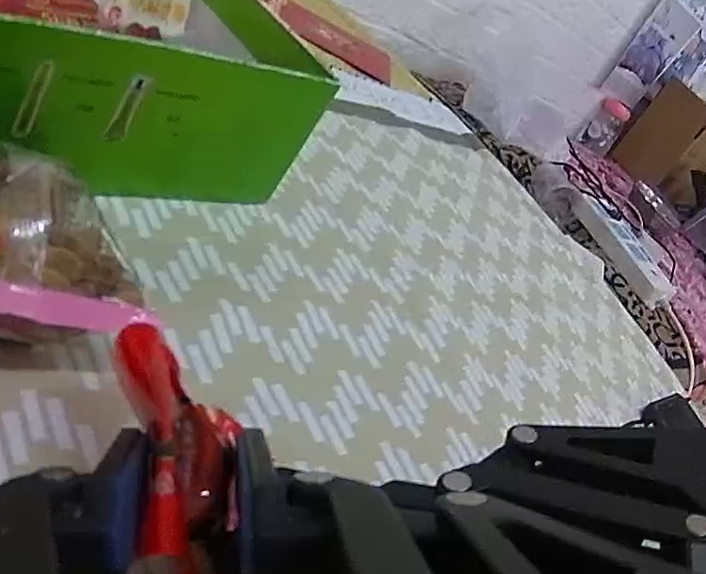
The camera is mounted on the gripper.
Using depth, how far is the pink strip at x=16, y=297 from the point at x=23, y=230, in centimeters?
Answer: roughly 1.8 centimeters
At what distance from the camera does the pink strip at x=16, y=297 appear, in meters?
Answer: roughly 0.155 meters
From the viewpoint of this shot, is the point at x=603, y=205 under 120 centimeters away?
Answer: yes
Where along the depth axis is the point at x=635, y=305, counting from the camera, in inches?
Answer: roughly 33.1 inches
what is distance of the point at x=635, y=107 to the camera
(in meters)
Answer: roughly 1.560 meters
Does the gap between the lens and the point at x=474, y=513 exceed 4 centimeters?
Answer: yes
